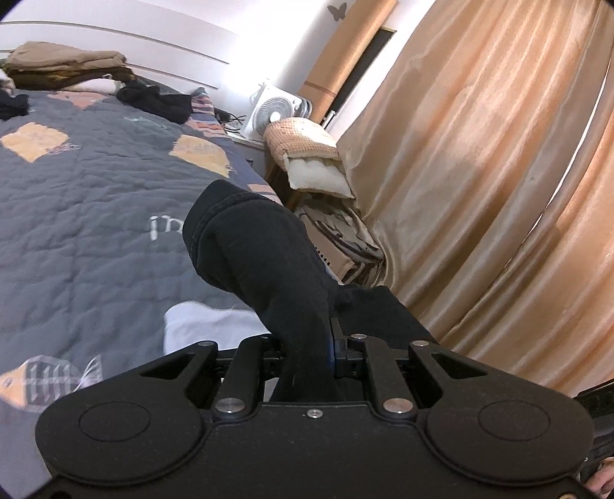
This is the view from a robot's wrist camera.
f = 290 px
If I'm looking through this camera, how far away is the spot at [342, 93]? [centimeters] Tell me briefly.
The depth is 153.2 cm.
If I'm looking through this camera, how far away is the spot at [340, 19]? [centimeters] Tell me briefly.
The depth is 150.4 cm.
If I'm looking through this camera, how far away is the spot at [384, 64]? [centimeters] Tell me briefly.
The depth is 134.0 cm.
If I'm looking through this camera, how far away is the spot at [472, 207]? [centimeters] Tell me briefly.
The depth is 92.7 cm.
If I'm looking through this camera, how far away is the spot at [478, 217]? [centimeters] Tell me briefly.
The depth is 89.5 cm.
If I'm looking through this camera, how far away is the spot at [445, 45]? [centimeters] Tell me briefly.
The depth is 99.1 cm.
